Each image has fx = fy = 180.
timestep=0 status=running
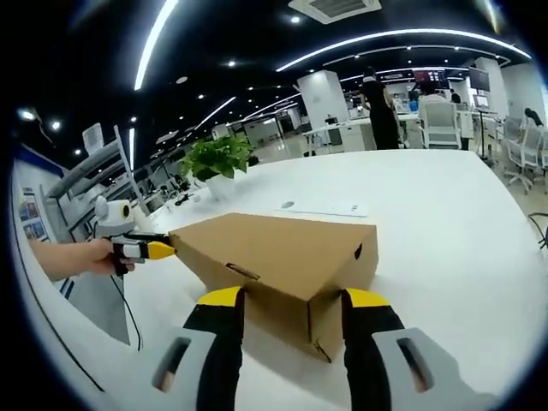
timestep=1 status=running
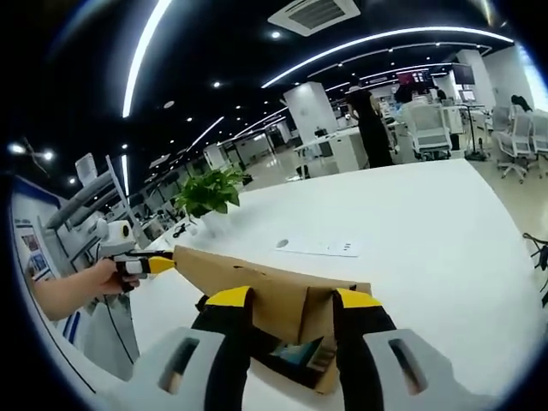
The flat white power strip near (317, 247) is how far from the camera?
18.8 in
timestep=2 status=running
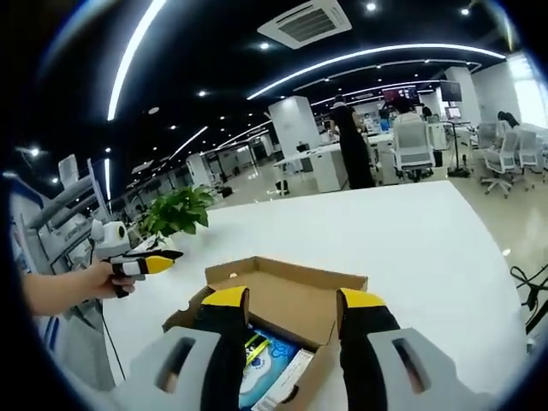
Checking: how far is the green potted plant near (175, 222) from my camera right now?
26.2 in
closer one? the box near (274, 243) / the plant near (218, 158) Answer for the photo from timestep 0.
the box
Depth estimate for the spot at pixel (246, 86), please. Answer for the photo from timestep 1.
140.0 in
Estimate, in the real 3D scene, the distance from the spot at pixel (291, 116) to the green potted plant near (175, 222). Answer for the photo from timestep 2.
207.7 in
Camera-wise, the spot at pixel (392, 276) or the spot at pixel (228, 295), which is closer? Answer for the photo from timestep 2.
the spot at pixel (228, 295)
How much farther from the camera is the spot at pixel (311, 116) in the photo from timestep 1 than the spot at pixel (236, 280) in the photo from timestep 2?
181.3 in
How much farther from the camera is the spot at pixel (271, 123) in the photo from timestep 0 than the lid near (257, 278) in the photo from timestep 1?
213.5 in
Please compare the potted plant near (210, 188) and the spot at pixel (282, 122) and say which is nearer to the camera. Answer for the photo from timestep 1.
the potted plant near (210, 188)
